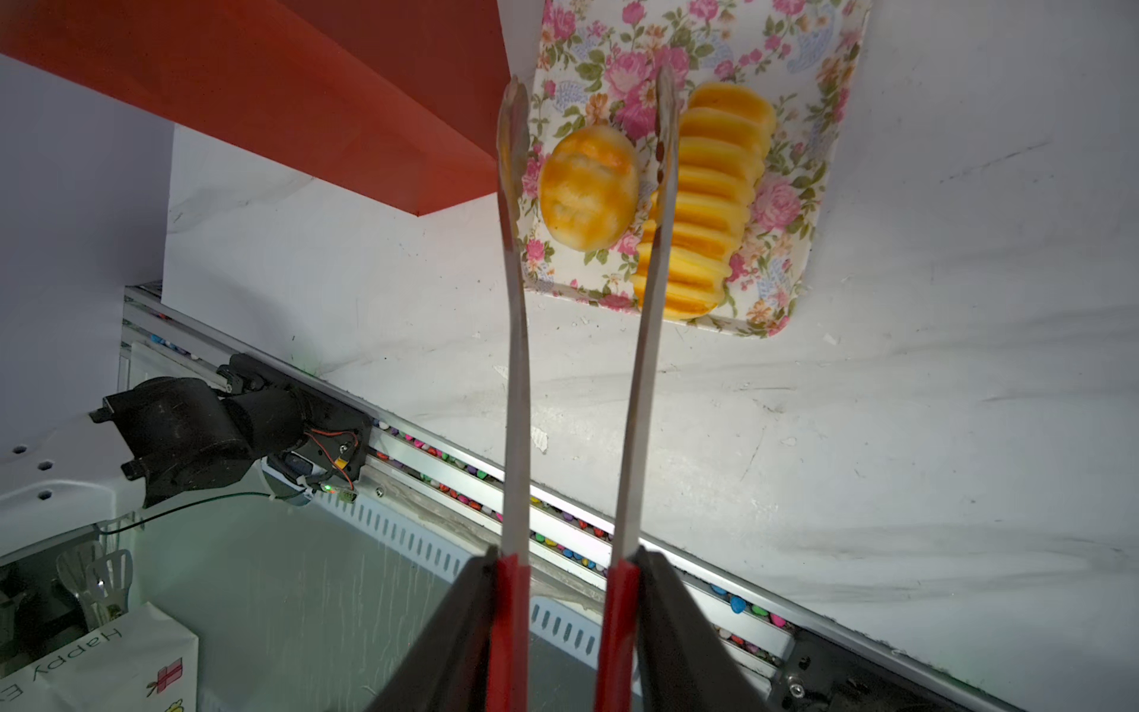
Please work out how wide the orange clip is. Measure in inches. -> Not in the image
At which pixel can you see the ribbed loaf, and how far away, in inches? -> (709, 197), 9.9 in
At which pixel can you see a smooth floral tray, and how far away, in inches? -> (827, 93), 10.4 in
Give the pixel coordinates of the round bun. -> (589, 184)
